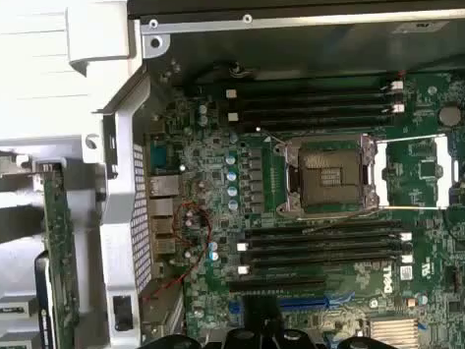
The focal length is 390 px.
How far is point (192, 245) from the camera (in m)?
0.36
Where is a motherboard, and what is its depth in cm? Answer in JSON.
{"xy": [313, 193], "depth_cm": 35.9}
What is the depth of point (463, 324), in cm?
36.9
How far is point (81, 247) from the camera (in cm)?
37.3
